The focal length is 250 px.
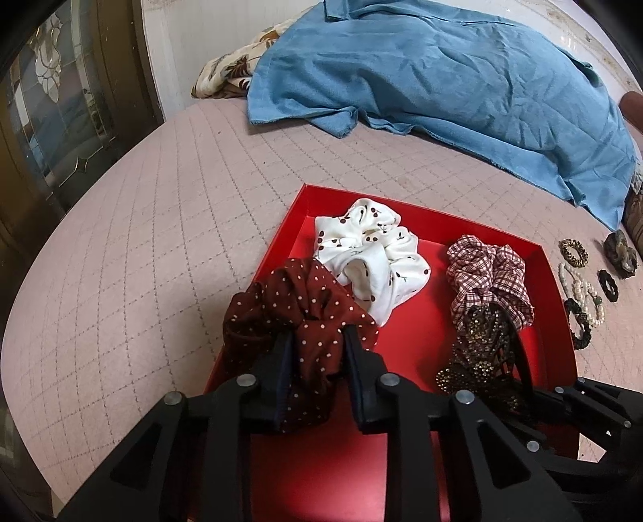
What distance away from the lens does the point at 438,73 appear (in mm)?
289

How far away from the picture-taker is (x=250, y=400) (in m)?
0.071

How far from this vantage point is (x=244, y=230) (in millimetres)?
211

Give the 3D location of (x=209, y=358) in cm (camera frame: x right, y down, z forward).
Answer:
(-7.0, 5.7, 13.9)

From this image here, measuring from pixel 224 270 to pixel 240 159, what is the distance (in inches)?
7.39

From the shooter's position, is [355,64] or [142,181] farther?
[355,64]

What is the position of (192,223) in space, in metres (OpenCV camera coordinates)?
(-0.127, -0.046, 0.220)

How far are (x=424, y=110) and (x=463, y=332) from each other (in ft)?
1.317

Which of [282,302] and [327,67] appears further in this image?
[327,67]

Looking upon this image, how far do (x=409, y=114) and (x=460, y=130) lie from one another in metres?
0.099

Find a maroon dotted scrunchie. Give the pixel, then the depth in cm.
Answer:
(297, 317), 11.3 cm

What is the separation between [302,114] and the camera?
35.2 centimetres

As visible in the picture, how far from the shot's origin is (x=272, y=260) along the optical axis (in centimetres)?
15.4

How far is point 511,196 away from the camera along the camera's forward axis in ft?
0.884

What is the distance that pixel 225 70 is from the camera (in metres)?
0.402

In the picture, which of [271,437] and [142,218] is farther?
[142,218]

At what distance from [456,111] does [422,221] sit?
0.321 m

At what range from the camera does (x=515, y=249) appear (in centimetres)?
17.7
